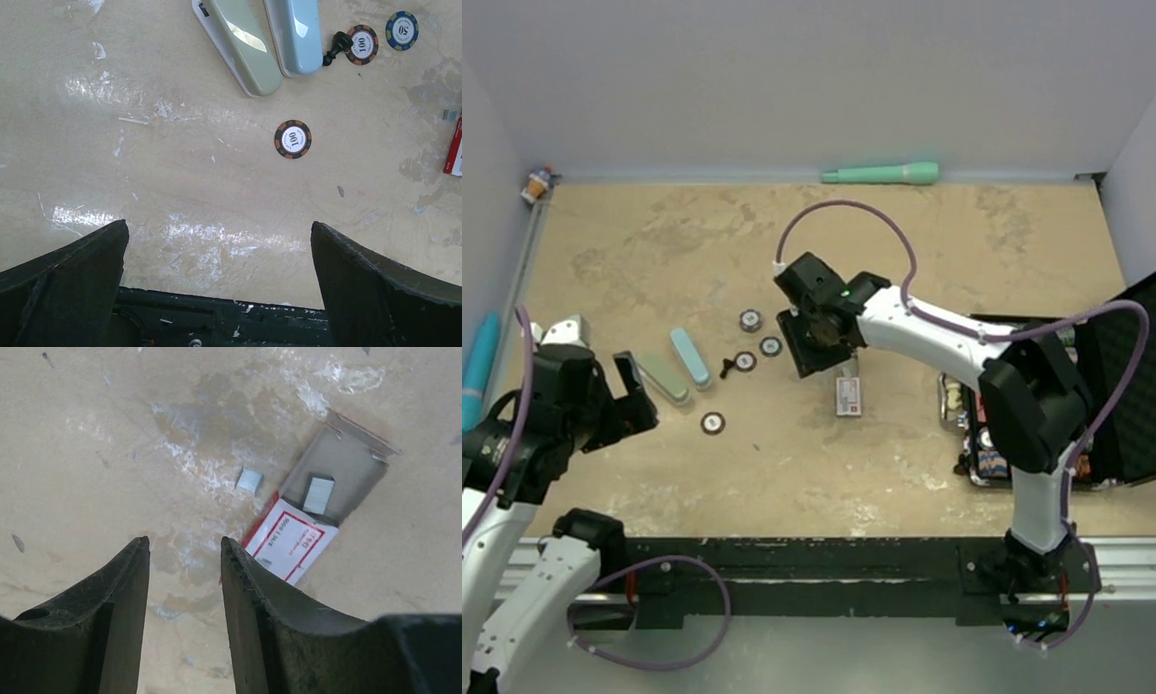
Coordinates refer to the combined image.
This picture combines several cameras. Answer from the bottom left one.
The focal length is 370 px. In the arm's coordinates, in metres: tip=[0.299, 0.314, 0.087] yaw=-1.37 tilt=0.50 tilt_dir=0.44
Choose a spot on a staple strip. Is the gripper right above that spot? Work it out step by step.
Staple strip: pixel (319, 497)
Going straight down, the gripper lands at: (200, 504)
Offset right in the image ≈ 0.066 m
Offset up in the image ≈ 0.011 m
Image right, in the arm's axes = (cos(yaw), sin(yaw)) = (cos(-1.37), sin(-1.37)) = (0.199, -0.980)
Image up, in the arm's axes = (-sin(yaw), cos(yaw)) = (0.980, 0.199)
Move = offset right * image right + offset up * image up = 0.066 * (0.199, -0.980) + 0.011 * (0.980, 0.199) = (0.024, -0.062) m
New position = tip + move = (0.299, 0.314) + (0.024, -0.062) = (0.323, 0.252) m
Length of the move = sqrt(0.024^2 + (-0.062)^2) = 0.066 m
Lined up (within 0.02 m)? 0.066 >= 0.02, so no
